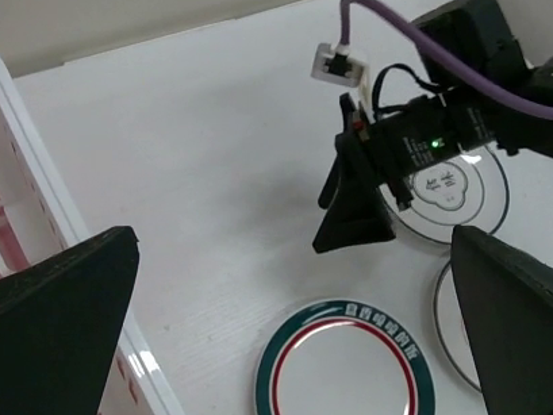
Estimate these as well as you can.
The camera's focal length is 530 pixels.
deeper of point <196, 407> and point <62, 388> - point <196, 407>
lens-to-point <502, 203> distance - 635 millimetres
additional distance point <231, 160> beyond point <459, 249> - 465 millimetres
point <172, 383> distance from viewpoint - 494 millimetres
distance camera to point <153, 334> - 510 millimetres
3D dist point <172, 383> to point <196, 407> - 31 millimetres
